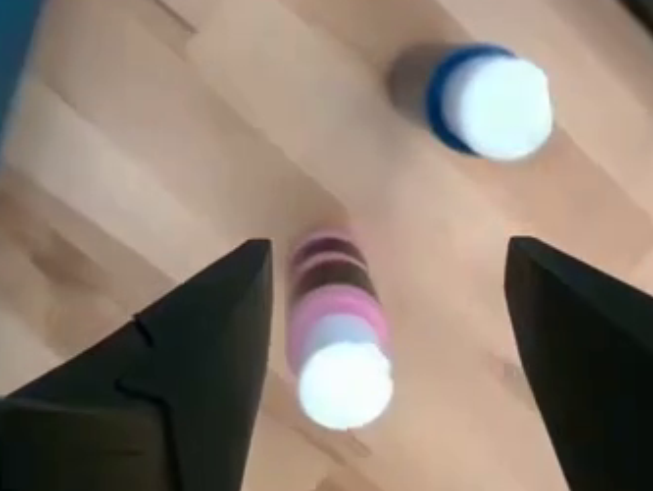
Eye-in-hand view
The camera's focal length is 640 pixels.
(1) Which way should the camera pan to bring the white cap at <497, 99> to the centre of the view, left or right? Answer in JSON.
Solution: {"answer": "right"}
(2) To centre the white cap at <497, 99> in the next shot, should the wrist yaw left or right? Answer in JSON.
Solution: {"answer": "right"}
